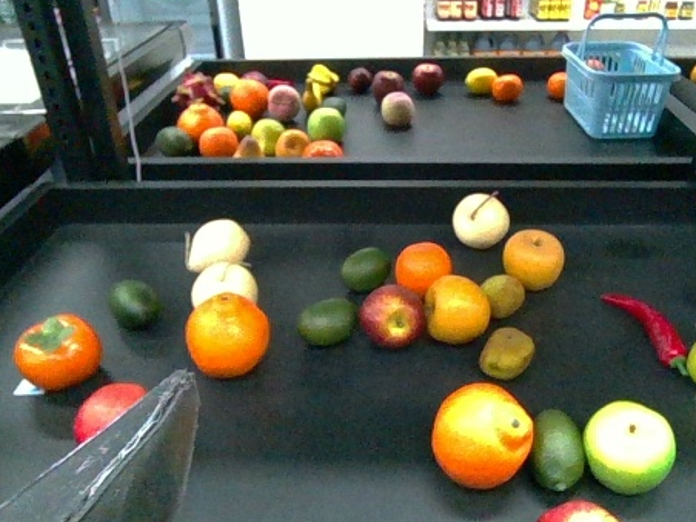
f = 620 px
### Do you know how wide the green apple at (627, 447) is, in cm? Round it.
8

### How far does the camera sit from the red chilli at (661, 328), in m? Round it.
0.76

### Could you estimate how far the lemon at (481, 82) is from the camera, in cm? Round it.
168

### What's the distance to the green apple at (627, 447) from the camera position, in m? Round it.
0.57

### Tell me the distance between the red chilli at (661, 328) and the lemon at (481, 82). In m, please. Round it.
1.09

